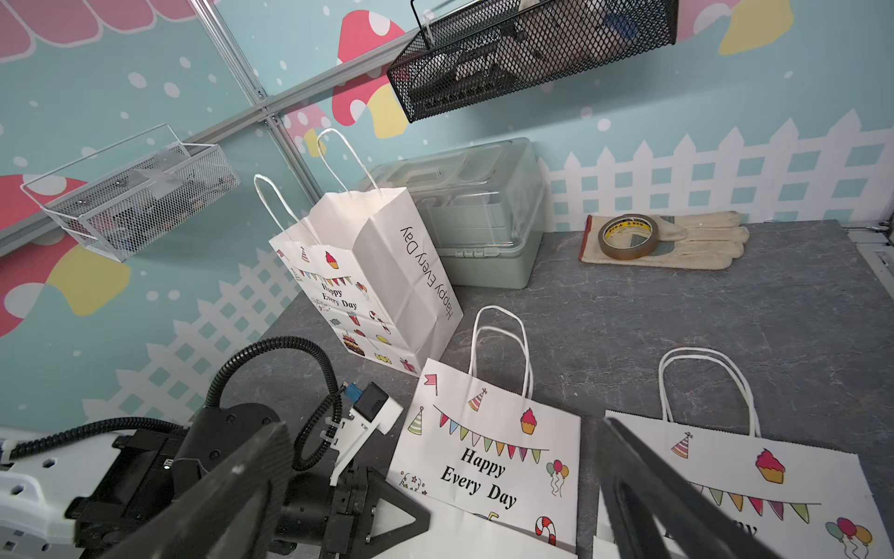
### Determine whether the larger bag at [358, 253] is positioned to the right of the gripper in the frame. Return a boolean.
False

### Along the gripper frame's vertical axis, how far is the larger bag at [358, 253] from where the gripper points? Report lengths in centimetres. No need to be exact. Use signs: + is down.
7

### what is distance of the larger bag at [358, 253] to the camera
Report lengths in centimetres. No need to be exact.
40

